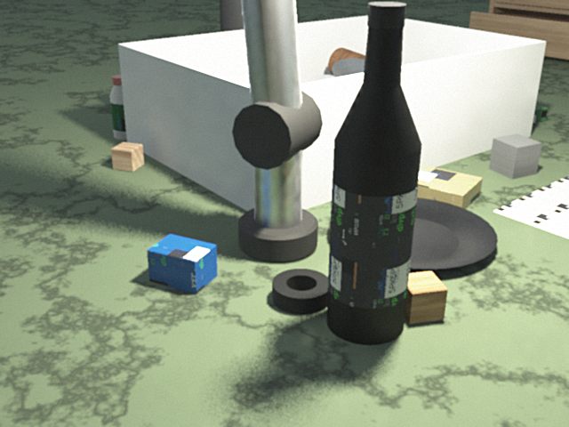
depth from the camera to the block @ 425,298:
64 cm
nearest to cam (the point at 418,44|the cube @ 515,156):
The cube @ 515,156
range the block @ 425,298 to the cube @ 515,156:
45 cm
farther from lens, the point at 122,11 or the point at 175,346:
The point at 122,11
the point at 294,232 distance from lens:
75 cm
